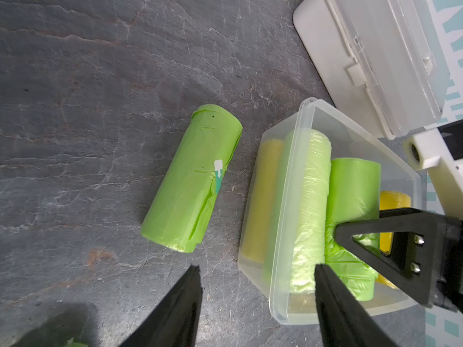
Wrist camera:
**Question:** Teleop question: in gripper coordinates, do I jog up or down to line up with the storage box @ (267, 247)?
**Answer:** Down.

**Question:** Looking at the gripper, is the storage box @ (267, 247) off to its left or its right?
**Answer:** Right.

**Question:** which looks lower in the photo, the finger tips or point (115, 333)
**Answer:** Point (115, 333).

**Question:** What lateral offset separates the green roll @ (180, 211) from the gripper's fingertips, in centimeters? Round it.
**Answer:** Left 6 cm.

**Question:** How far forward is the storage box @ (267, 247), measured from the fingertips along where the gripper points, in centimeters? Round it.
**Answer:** 6 cm.

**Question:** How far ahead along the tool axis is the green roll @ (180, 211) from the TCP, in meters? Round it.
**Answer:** 0.06 m.

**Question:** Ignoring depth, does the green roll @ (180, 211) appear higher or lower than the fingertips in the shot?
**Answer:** Higher.

